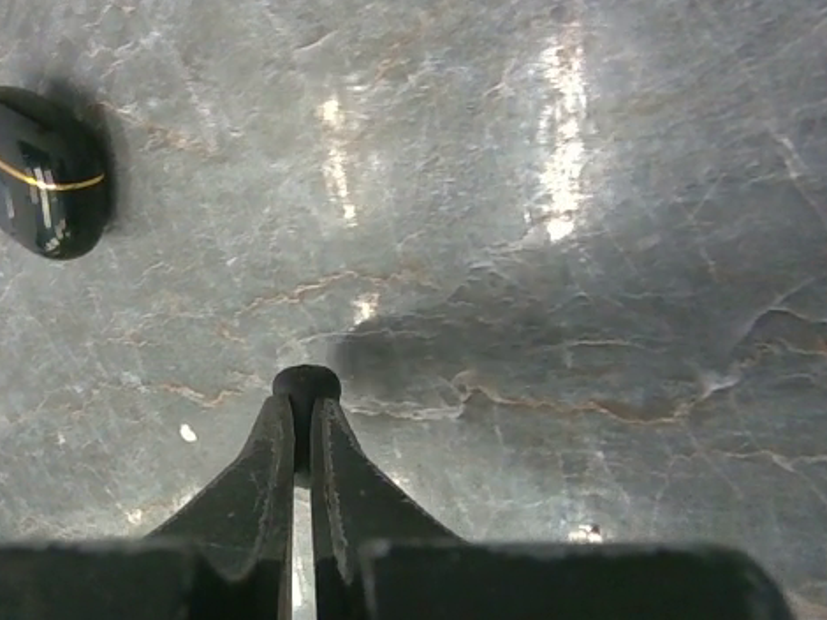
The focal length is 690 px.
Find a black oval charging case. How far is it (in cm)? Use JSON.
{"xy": [34, 159], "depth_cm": 18.4}
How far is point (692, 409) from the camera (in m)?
0.113
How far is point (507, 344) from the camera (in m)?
0.132
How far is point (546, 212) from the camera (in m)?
0.118
